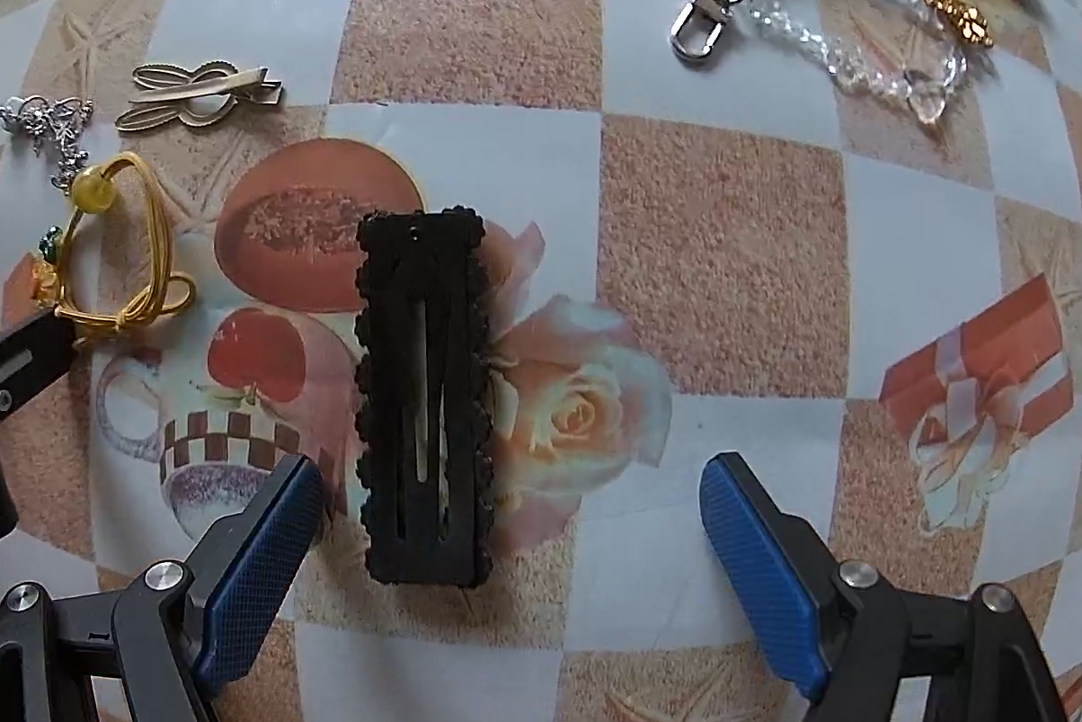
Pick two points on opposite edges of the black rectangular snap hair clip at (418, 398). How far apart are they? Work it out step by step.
True size: about 2.7 cm
Opposite edges: (362, 399), (490, 397)
Size in the image = sqrt((490 - 362)^2 + (399 - 397)^2) = 128 px
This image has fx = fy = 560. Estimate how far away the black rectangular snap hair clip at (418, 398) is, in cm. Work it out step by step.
Distance from the camera = focal length * true size / size in the image = 560 * 2.7 / 128 = 11.8 cm
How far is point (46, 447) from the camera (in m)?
0.118
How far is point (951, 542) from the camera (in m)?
0.115
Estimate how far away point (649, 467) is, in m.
0.118
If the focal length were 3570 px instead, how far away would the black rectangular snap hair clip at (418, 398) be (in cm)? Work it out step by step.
Distance from the camera = focal length * true size / size in the image = 3570 * 2.7 / 128 = 75.3 cm
